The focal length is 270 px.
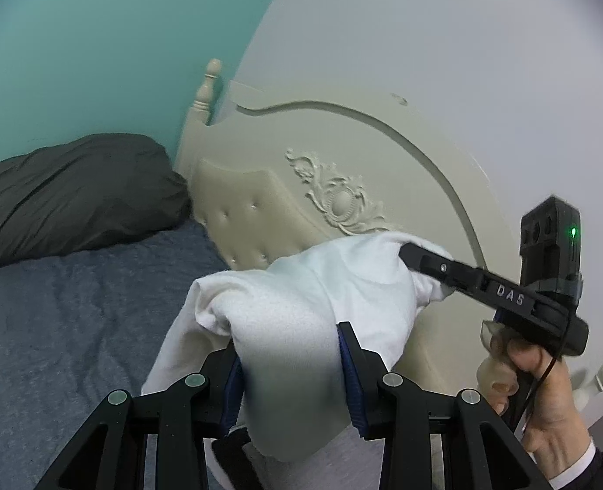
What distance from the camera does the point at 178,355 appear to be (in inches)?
4.74

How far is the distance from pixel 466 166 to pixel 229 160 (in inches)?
24.81

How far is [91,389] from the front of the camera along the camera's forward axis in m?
0.378

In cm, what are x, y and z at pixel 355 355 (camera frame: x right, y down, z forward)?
(1.9, 3.9, 9.0)

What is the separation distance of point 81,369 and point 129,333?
0.521 ft

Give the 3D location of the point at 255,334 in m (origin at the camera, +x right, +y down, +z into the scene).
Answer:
(-0.016, 0.030, 0.088)

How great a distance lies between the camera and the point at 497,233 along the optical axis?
0.364 metres

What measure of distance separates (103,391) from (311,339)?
57.3cm

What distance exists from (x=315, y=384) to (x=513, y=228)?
47.7 cm

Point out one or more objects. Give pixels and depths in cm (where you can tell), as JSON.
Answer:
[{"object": "turned finial post", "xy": [206, 86], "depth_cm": 80.7}, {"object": "blue-grey sheet", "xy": [51, 322]}, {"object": "button-tufted panel", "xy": [243, 208], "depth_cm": 73.2}, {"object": "carved scroll ornament", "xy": [337, 197], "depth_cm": 56.0}, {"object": "cream headboard", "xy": [401, 169], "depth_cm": 46.6}]

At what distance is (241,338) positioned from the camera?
8.7cm

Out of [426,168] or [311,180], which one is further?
[311,180]

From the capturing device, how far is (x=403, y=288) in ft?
0.575

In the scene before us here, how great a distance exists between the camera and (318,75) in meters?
0.631

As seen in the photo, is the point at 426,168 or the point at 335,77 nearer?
the point at 426,168

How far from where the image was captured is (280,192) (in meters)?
0.645

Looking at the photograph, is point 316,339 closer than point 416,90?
Yes

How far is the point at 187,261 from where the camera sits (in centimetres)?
76.2
